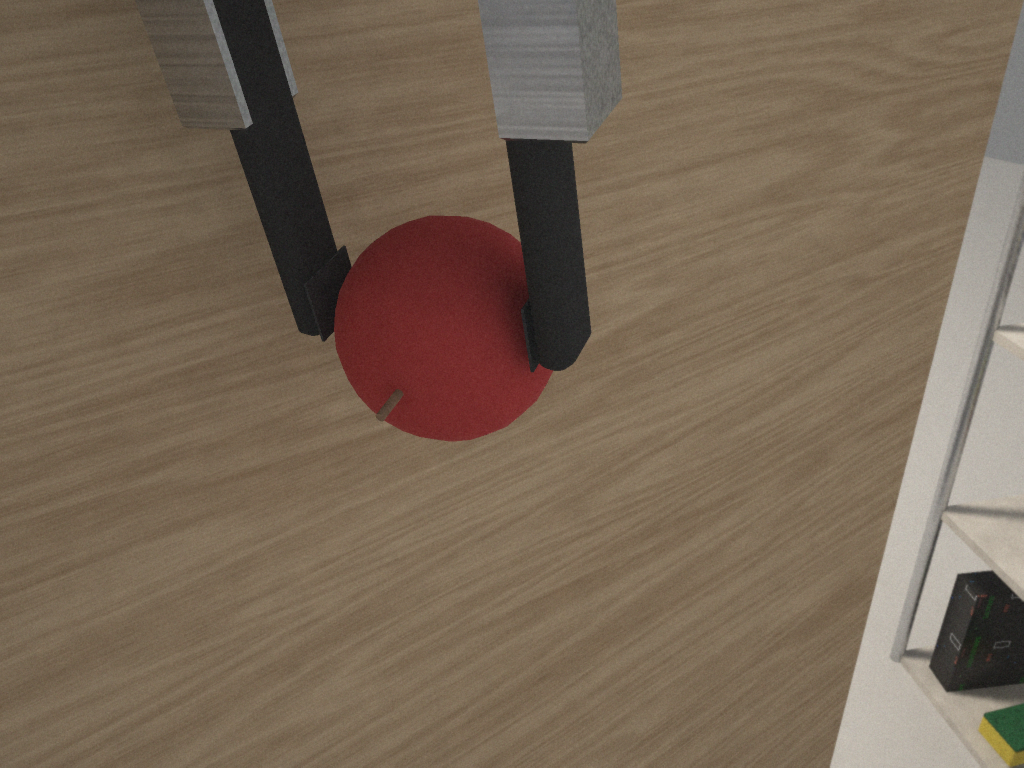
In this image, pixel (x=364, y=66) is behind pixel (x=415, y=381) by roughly 1.9 in.
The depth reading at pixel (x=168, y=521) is 11.7 in.
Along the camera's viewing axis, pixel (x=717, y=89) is 14.9 in out.
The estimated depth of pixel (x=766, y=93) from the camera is 15.7 in.
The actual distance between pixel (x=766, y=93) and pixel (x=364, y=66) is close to 8.0 in.
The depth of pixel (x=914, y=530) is 71.7 in.
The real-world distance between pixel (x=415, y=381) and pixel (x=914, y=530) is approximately 71.8 in.
